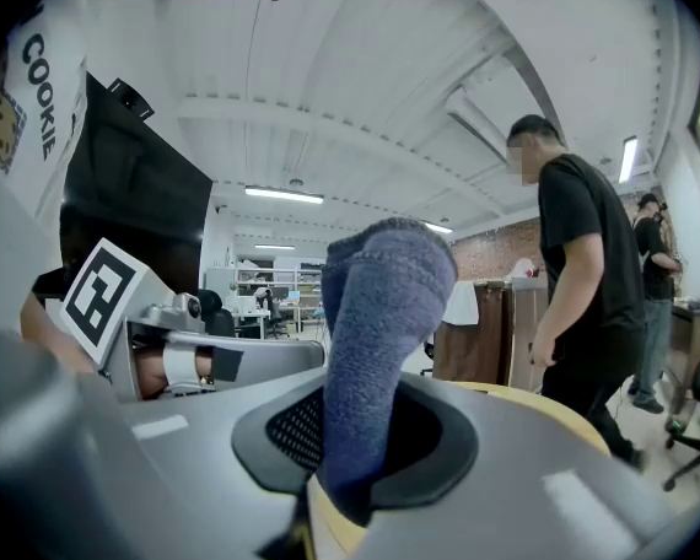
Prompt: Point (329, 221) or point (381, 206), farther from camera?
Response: Point (329, 221)

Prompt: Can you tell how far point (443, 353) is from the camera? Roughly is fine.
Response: 1.0 m

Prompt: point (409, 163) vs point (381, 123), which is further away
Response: Point (409, 163)

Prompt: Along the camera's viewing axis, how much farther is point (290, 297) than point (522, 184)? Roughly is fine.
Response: 2.7 m

